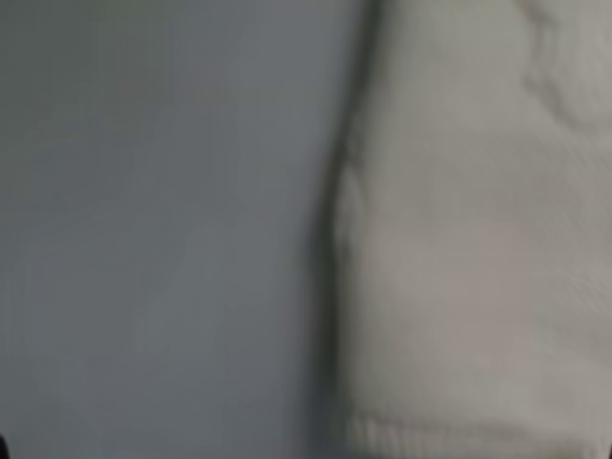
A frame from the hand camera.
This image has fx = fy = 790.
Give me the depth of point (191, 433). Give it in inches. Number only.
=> 6
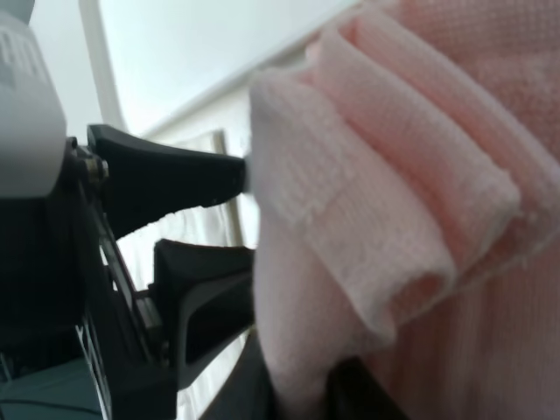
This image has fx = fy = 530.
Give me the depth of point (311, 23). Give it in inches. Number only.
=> 8
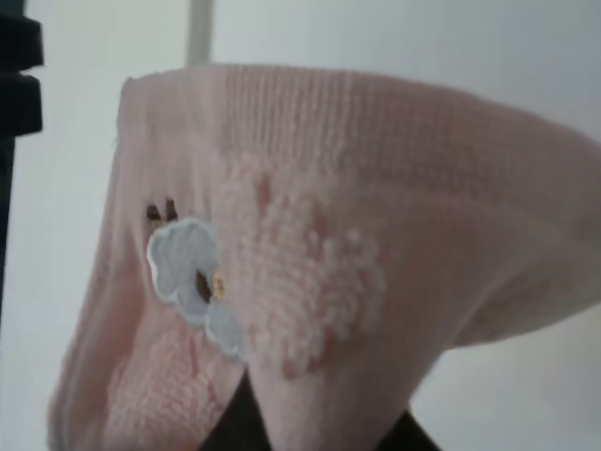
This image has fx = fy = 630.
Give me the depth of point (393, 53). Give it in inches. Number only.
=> 12
